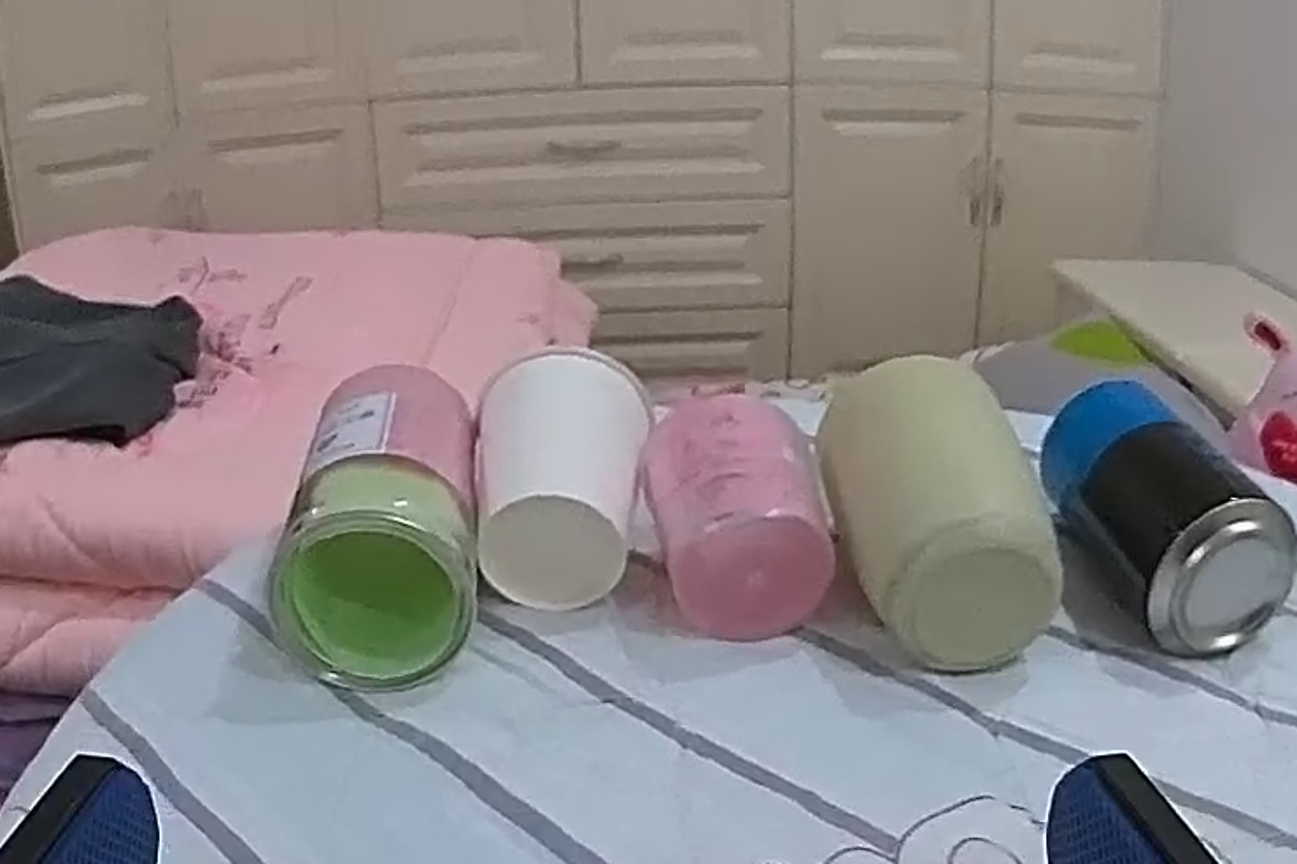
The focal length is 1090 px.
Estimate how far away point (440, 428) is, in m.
0.40
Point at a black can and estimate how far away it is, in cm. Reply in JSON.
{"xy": [1189, 544], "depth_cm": 32.0}
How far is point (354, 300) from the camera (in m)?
1.30
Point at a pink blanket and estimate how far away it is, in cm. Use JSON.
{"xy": [9, 568], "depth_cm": 84.0}
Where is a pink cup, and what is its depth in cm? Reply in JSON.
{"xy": [730, 465], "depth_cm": 36.5}
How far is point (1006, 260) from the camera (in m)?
2.07
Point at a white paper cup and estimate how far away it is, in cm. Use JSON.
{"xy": [565, 417], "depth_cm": 40.1}
